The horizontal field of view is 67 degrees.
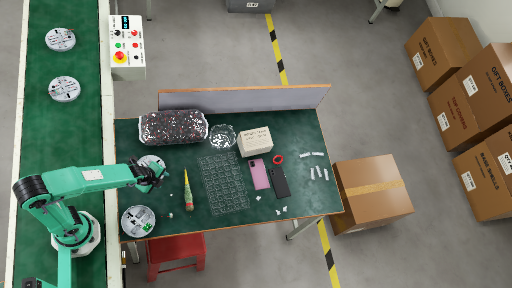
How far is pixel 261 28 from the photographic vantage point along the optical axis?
3.187 meters

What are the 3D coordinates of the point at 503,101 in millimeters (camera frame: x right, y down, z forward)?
(1634, -281, 2565)

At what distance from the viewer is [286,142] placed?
1.903 metres

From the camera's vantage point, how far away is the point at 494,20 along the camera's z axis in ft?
10.251

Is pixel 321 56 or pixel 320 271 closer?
pixel 320 271

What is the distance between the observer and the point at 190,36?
9.808 ft

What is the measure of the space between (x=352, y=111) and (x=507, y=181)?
113.9 centimetres

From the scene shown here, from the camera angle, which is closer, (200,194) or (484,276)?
(200,194)

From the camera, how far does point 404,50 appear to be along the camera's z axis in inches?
135.96

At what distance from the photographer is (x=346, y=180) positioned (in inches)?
93.83

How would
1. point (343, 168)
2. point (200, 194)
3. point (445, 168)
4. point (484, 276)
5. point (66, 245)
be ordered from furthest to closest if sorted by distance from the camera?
point (445, 168) > point (484, 276) > point (343, 168) > point (200, 194) > point (66, 245)

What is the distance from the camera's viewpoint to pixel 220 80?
2.878 metres

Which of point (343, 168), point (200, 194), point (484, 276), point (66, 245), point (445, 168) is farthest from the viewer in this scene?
point (445, 168)

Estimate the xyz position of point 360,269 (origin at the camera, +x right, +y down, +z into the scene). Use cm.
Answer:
(67.1, 80.6, 249.5)

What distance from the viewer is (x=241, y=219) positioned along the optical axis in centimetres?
168.6

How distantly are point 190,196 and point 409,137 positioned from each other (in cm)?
205.4

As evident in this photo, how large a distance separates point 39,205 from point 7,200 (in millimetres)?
1486

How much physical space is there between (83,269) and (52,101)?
75.4 centimetres

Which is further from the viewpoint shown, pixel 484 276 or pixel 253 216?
pixel 484 276

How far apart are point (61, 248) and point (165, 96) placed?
71.2 cm

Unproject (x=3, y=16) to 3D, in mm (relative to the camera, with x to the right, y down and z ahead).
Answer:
(-1755, -886, 2701)

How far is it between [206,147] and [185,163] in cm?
12.6

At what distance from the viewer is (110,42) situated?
1887 mm
